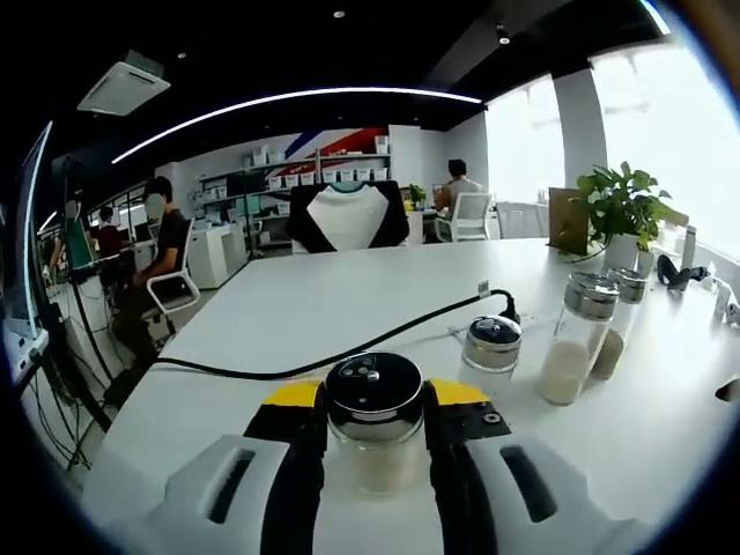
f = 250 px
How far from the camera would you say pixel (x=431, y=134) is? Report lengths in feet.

15.5 ft.

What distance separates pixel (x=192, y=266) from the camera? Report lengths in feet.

8.0 ft.

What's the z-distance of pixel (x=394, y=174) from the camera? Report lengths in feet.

15.6 ft.

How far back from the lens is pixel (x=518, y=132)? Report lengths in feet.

8.8 ft.

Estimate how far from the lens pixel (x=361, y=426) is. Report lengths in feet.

0.3 ft.

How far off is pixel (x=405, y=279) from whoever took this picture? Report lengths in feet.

1.8 ft.

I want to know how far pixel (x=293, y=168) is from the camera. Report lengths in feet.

15.0 ft.

